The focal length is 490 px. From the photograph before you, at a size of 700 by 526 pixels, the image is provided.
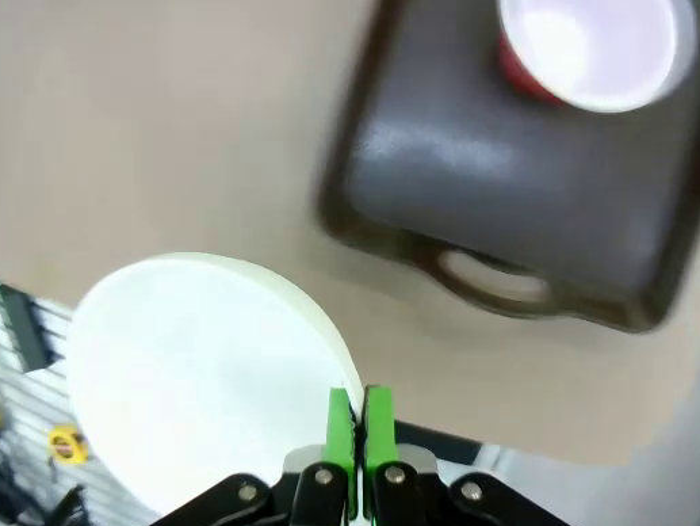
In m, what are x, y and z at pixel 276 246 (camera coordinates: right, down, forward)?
(-0.055, -0.013, 0.367)

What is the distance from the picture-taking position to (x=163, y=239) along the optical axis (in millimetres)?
375

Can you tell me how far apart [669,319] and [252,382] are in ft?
1.137

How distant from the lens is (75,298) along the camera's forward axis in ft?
1.300

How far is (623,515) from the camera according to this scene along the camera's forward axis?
4.837 ft

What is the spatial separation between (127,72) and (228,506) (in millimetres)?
361

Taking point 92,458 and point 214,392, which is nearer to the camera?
point 214,392

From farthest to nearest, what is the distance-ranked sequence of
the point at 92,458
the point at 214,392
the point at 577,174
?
1. the point at 92,458
2. the point at 577,174
3. the point at 214,392

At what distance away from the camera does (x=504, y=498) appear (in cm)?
9.1

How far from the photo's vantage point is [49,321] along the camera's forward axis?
57.7 cm

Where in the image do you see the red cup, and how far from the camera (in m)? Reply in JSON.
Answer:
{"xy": [591, 22], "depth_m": 0.218}

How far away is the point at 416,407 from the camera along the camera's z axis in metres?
0.386

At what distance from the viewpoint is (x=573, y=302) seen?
334 mm

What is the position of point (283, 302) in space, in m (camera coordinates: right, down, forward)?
(-0.021, 0.013, 0.154)

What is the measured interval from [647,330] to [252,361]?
0.989 ft

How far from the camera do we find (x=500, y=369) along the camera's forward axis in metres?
0.371

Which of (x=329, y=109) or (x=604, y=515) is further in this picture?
(x=604, y=515)

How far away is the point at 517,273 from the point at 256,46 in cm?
25.5
